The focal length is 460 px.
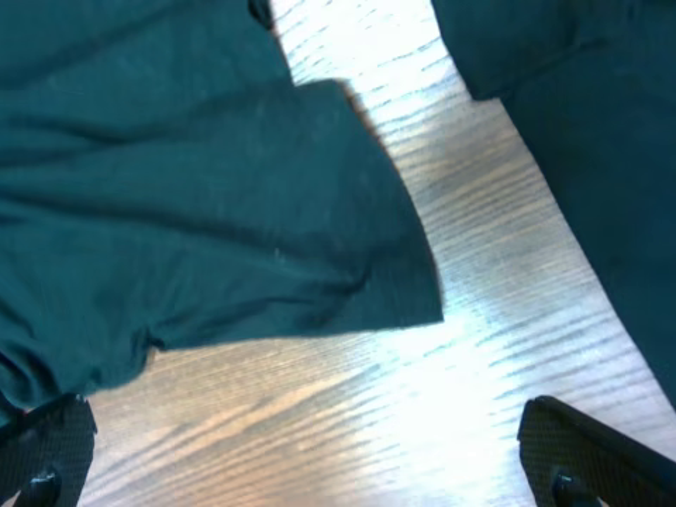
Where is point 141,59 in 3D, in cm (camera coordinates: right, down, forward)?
(-10.8, -10.6, 24.2)

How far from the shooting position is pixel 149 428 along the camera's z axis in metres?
0.346

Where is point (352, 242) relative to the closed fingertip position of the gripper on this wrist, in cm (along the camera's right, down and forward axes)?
(1.5, -4.0, 16.0)

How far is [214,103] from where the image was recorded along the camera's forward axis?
0.244 meters

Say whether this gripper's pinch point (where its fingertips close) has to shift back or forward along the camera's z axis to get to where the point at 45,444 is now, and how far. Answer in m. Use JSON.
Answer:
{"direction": "back", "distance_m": 0.020}

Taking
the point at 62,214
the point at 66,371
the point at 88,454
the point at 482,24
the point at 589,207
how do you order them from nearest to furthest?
the point at 88,454, the point at 482,24, the point at 589,207, the point at 62,214, the point at 66,371

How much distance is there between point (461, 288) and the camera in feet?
0.843

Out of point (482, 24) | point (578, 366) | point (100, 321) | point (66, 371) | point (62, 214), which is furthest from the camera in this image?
point (66, 371)

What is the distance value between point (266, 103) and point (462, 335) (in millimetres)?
169

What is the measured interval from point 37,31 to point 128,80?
0.062 m

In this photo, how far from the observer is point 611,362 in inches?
10.07

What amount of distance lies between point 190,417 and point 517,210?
0.264 metres

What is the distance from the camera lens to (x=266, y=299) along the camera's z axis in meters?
0.280

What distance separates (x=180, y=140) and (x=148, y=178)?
0.034m

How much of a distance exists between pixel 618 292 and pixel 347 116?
164 millimetres

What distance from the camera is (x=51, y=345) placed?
0.332 m

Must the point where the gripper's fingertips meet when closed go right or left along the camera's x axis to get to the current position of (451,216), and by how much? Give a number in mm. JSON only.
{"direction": "right", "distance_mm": 66}

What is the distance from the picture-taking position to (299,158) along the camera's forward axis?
0.808 ft

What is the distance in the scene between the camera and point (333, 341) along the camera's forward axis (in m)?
0.287

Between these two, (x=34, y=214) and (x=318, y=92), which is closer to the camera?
(x=318, y=92)

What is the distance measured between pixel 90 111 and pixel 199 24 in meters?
0.087

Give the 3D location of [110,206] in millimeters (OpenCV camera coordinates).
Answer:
(-144, -30, 279)

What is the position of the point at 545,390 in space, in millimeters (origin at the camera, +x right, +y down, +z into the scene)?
(118, 79, 269)

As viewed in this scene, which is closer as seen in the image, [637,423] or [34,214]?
[637,423]

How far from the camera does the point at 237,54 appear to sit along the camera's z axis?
23.2 cm

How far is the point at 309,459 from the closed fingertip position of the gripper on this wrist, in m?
0.256

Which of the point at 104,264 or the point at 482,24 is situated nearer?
the point at 482,24
